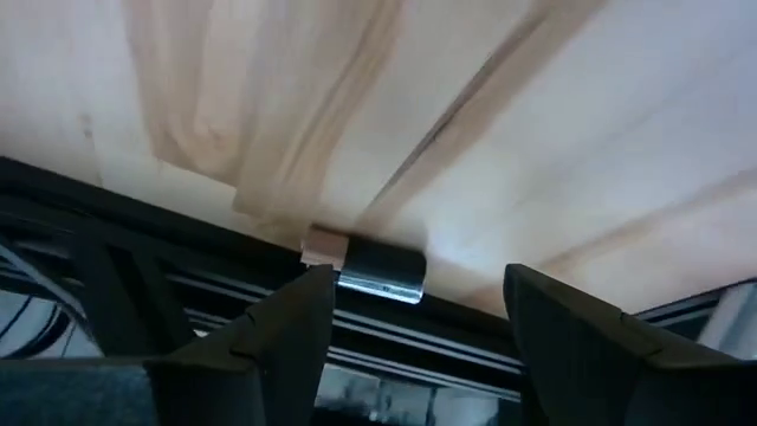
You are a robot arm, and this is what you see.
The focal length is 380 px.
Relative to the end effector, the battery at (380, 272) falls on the left.
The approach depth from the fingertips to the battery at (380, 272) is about 3.8 cm.
